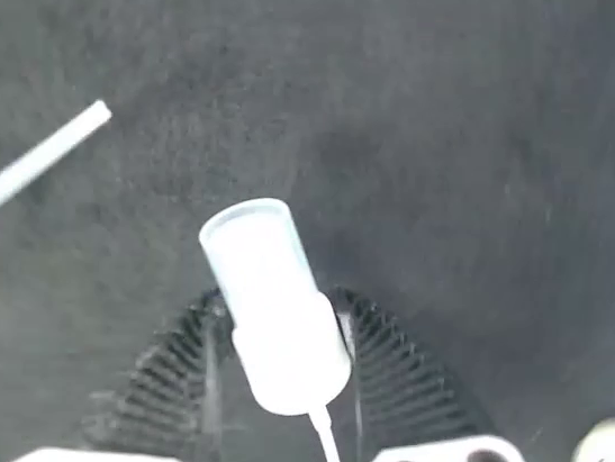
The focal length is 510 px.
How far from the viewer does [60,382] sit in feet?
0.491

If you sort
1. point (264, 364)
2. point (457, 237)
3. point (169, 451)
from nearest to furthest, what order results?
point (169, 451)
point (264, 364)
point (457, 237)

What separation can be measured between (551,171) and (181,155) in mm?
104

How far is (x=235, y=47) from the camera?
126 millimetres

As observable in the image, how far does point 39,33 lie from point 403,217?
0.336 feet

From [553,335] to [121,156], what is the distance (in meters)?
0.140

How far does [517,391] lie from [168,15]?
15.4 centimetres

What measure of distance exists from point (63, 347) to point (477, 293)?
0.401 ft

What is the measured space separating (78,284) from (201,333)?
2.05 inches

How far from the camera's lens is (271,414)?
0.527 ft

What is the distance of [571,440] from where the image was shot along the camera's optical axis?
0.176 metres

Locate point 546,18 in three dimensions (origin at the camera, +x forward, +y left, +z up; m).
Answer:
(0.132, -0.063, 0.056)

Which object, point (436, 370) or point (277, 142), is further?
point (277, 142)

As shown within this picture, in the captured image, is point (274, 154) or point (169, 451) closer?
point (169, 451)

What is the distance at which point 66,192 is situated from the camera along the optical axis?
13.4cm

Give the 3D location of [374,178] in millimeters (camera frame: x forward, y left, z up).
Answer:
(141, -19, 15)

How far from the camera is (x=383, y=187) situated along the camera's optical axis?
5.60 inches

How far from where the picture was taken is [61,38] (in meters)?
0.122

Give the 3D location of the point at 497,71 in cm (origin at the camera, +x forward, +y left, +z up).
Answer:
(13.5, -5.1, 4.3)

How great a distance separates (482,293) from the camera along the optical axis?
0.512 ft

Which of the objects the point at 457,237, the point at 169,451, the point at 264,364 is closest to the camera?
the point at 169,451

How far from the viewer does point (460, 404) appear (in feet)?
0.291

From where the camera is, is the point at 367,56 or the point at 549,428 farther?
the point at 549,428
